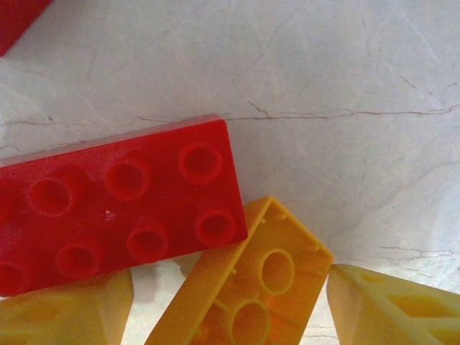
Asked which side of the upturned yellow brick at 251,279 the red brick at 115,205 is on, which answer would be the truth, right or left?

left

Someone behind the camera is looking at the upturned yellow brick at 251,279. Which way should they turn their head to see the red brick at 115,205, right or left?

left

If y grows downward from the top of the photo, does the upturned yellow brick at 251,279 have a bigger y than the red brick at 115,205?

yes

